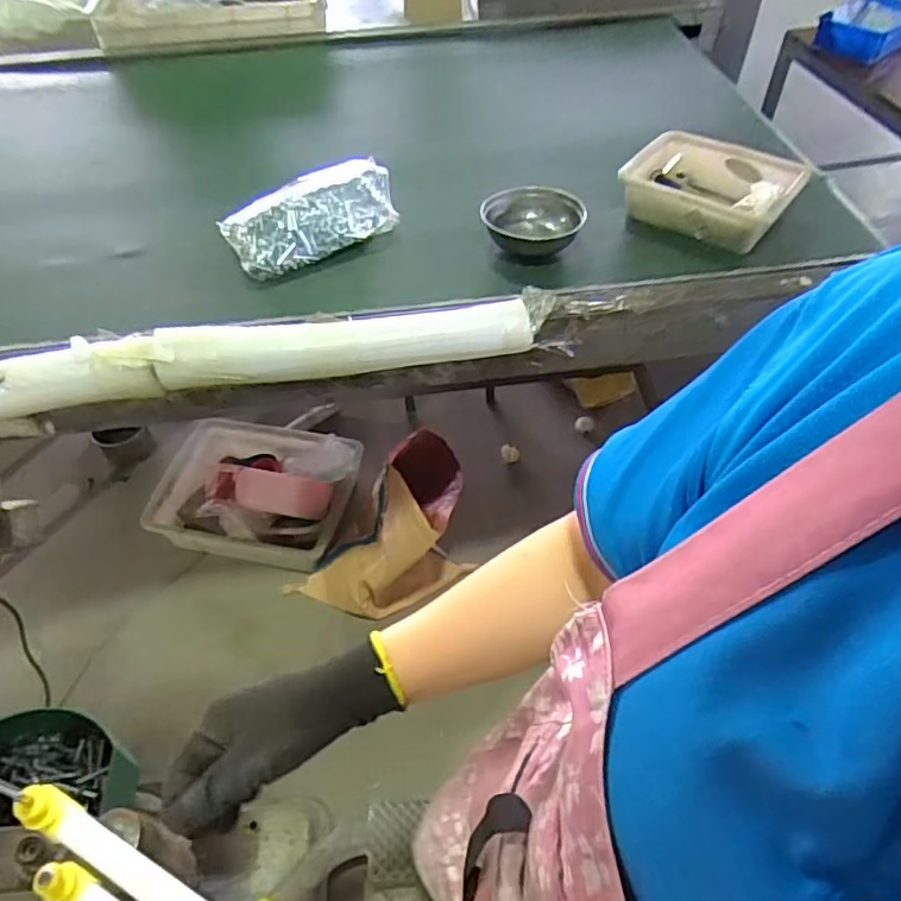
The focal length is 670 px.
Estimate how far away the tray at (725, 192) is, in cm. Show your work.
Edge pixels: (620, 167), (782, 213)
Physical span ≈ 27.1 cm
Span in pixels = √((782 − 620)² + (213 − 167)²) = 168 px
Distance = focal length × physical span ÷ span in pixels = 670 × 27.1 ÷ 168 = 108.1 cm
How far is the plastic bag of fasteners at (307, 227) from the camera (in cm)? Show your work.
Edge pixels: (228, 245), (389, 174)
Physical span ≈ 28.0 cm
Span in pixels = √((389 − 228)² + (245 − 174)²) = 176 px
Distance = focal length × physical span ÷ span in pixels = 670 × 28.0 ÷ 176 = 106.6 cm
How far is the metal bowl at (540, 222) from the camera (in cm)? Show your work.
Edge pixels: (479, 216), (587, 216)
Physical span ≈ 17.1 cm
Span in pixels = 587 − 479 = 108 px
Distance = focal length × physical span ÷ span in pixels = 670 × 17.1 ÷ 108 = 106.1 cm
